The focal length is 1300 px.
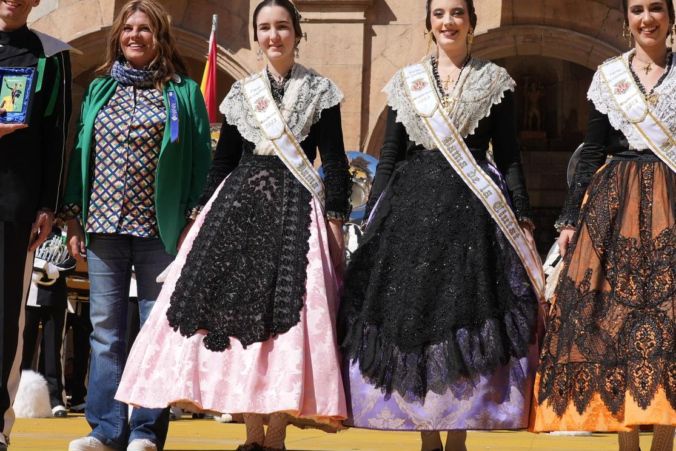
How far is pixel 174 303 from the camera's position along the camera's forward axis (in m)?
4.63

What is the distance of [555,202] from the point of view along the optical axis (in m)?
17.1

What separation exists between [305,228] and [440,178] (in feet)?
1.70

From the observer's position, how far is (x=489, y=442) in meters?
6.94

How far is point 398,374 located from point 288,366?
0.37 meters

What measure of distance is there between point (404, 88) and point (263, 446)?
142cm

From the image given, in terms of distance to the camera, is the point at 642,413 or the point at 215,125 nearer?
the point at 642,413

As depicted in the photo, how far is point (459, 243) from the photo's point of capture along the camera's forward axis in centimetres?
455

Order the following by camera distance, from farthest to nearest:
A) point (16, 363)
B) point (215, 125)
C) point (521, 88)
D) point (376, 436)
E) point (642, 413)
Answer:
point (521, 88), point (215, 125), point (376, 436), point (16, 363), point (642, 413)

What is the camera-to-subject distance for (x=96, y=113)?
504 centimetres

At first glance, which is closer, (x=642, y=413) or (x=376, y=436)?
(x=642, y=413)

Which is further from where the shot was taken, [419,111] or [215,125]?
[215,125]

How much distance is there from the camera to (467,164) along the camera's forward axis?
466 cm

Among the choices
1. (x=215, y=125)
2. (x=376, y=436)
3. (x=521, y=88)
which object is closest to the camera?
(x=376, y=436)

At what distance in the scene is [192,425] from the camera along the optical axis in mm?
8051

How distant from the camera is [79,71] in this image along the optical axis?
14958 mm

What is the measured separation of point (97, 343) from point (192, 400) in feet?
1.93

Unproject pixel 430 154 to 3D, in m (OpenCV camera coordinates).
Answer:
(0.34, -0.26, 4.76)

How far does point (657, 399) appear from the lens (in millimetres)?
4102

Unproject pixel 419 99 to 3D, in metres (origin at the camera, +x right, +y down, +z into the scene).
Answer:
(0.30, -0.47, 4.80)

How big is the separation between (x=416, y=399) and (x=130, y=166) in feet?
4.80

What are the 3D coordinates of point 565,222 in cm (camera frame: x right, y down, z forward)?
(80, -1, 458)

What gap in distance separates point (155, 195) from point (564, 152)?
12702 mm
